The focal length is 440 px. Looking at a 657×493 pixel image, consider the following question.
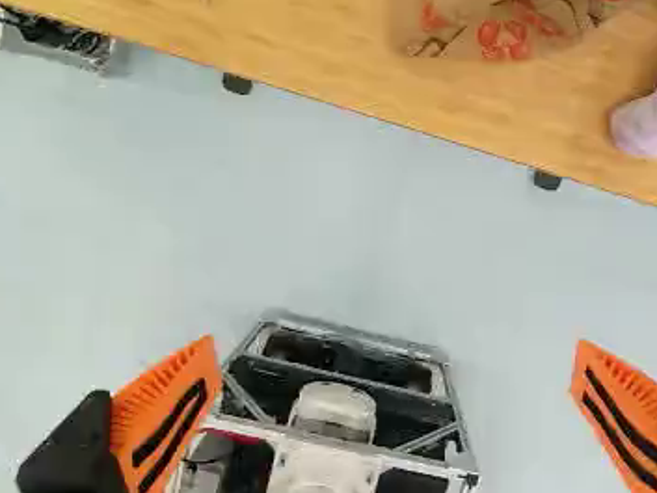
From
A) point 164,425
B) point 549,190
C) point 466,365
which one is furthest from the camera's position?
point 466,365

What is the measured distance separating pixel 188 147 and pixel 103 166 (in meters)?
0.248

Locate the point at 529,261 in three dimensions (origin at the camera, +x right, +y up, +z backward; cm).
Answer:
(59.4, -4.3, -124.6)

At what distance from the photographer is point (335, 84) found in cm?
53.5

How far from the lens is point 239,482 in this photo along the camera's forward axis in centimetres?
96.1

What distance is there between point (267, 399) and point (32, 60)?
3.627 feet

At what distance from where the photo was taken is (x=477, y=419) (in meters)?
1.361

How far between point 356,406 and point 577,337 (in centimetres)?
81.4

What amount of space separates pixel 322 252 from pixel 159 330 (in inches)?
21.85

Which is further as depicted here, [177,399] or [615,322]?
[615,322]

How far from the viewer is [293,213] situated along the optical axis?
4.282 ft

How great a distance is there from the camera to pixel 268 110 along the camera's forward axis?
49.49 inches

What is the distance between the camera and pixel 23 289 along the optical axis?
1450 millimetres

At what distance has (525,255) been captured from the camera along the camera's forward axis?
1245 millimetres

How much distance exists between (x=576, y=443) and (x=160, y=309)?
137.4 cm

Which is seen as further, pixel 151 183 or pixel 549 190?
pixel 151 183

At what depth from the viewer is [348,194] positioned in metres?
1.275

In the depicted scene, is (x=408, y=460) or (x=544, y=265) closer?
(x=408, y=460)

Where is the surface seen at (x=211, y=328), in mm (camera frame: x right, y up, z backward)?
(-347, -248, -1406)

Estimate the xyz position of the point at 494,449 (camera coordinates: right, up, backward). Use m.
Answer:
(0.537, -0.662, -1.375)

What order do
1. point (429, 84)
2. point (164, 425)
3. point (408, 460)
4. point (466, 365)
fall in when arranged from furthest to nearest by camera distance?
point (466, 365), point (408, 460), point (429, 84), point (164, 425)

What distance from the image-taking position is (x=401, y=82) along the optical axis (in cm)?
52.4

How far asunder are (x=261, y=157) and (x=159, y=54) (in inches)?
14.49
